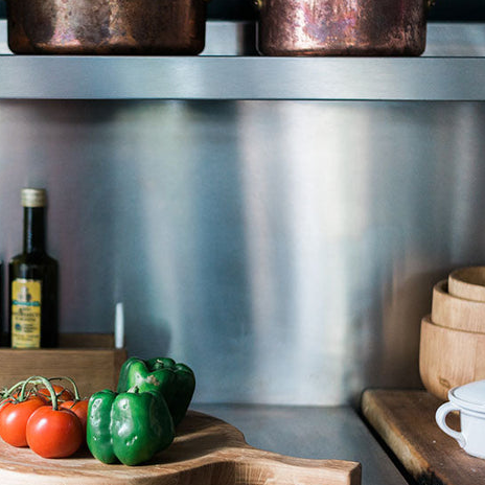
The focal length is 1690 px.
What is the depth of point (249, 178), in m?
2.143
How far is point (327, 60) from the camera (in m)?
1.839
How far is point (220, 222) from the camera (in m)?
2.153
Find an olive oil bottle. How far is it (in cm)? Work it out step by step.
Pixel: (33, 280)
Endpoints: (33, 189), (33, 347)
Span in pixels = 347 - 189 = 158 px
Physical span ~ 19.5 cm
Depth = focal length * physical span / span in pixels = 1690 * 19.5 / 158 = 208.6 cm
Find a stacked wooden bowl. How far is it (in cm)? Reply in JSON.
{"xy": [474, 321], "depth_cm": 200.9}
